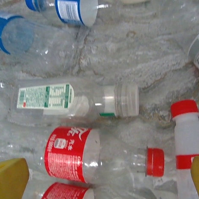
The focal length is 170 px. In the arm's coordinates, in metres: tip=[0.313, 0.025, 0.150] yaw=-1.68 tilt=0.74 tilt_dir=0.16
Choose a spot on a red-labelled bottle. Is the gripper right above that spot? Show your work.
Red-labelled bottle: at (69, 153)
Spot straight below the gripper: (132, 156)
Gap right in the picture ≈ -0.062 m
Gap up in the picture ≈ 0.004 m
Picture right, in the arm's axes = (cos(yaw), sin(yaw)) = (cos(-1.68), sin(-1.68)) = (-0.109, -0.994)
Picture up, in the arm's axes = (-sin(yaw), cos(yaw)) = (0.994, -0.109)
Move = gap right * picture right + gap up * picture up = -0.062 * (-0.109, -0.994) + 0.004 * (0.994, -0.109) = (0.011, 0.061) m
Goal = tip + move = (0.313, 0.025) + (0.011, 0.061) = (0.324, 0.086) m
Distance to move = sqrt(0.011^2 + 0.061^2) = 0.062 m
Lined up (within 0.02 m)? 0.062 >= 0.02, so no
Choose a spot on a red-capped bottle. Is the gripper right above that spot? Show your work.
Red-capped bottle: at (193, 140)
Spot straight below the gripper: (132, 156)
Gap right in the picture ≈ 0.066 m
Gap up in the picture ≈ 0.014 m
Picture right, in the arm's axes = (cos(yaw), sin(yaw)) = (cos(-1.68), sin(-1.68)) = (-0.109, -0.994)
Picture up, in the arm's axes = (-sin(yaw), cos(yaw)) = (0.994, -0.109)
Move = gap right * picture right + gap up * picture up = 0.066 * (-0.109, -0.994) + 0.014 * (0.994, -0.109) = (0.007, -0.067) m
Goal = tip + move = (0.313, 0.025) + (0.007, -0.067) = (0.320, -0.042) m
Distance to move = sqrt(0.007^2 + (-0.067)^2) = 0.067 m
Lined up (within 0.02 m)? 0.067 >= 0.02, so no
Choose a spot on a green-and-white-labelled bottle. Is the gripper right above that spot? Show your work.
Green-and-white-labelled bottle: at (52, 100)
Spot straight below the gripper: (132, 156)
Gap right in the picture ≈ -0.087 m
Gap up in the picture ≈ 0.066 m
Picture right, in the arm's axes = (cos(yaw), sin(yaw)) = (cos(-1.68), sin(-1.68)) = (-0.109, -0.994)
Picture up, in the arm's axes = (-sin(yaw), cos(yaw)) = (0.994, -0.109)
Move = gap right * picture right + gap up * picture up = -0.087 * (-0.109, -0.994) + 0.066 * (0.994, -0.109) = (0.075, 0.079) m
Goal = tip + move = (0.313, 0.025) + (0.075, 0.079) = (0.388, 0.104) m
Distance to move = sqrt(0.075^2 + 0.079^2) = 0.109 m
Lined up (within 0.02 m)? 0.109 >= 0.02, so no
